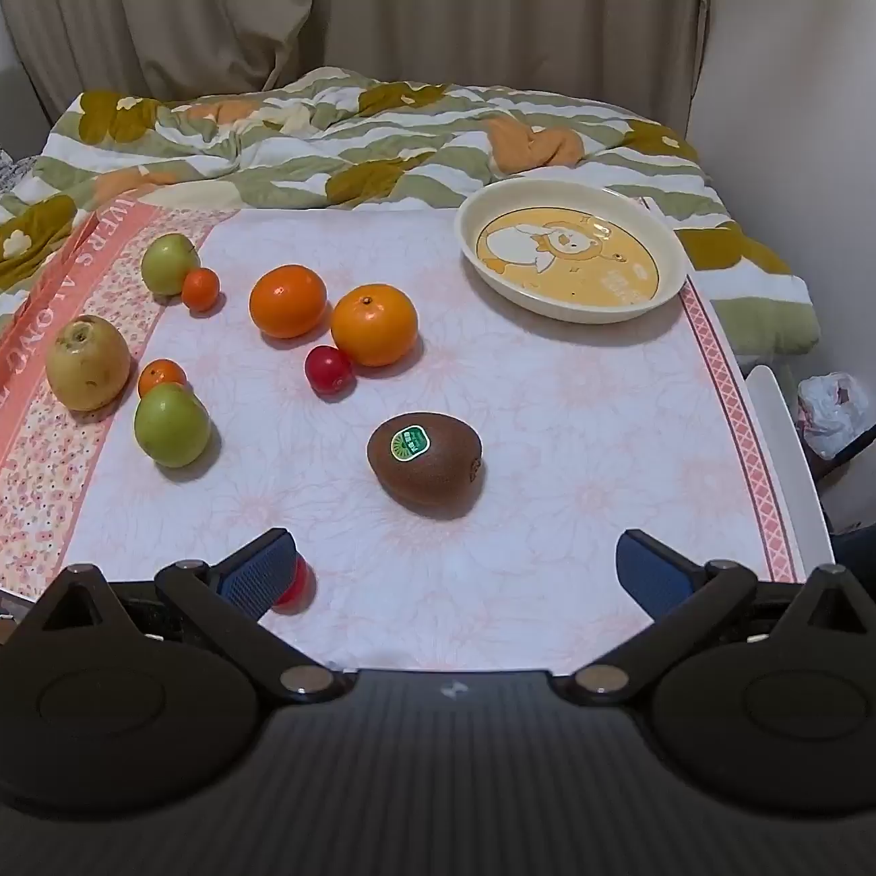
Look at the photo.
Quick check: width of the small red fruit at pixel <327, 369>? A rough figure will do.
roughly 3 centimeters
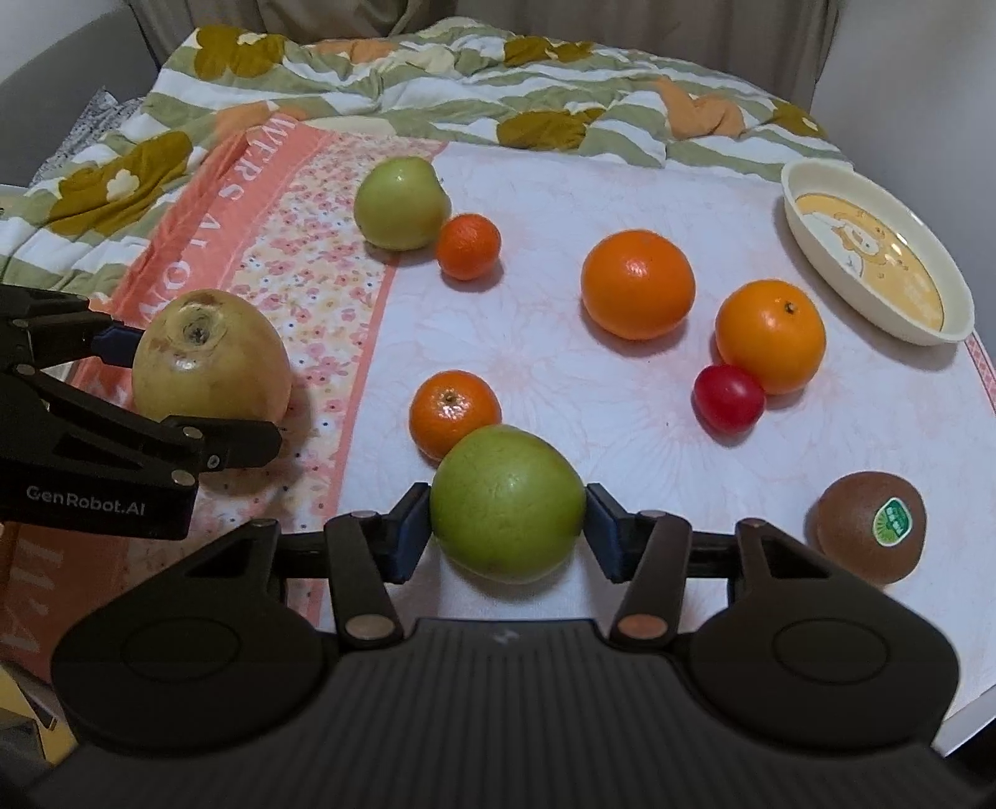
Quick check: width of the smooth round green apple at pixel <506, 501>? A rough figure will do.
roughly 4 centimeters
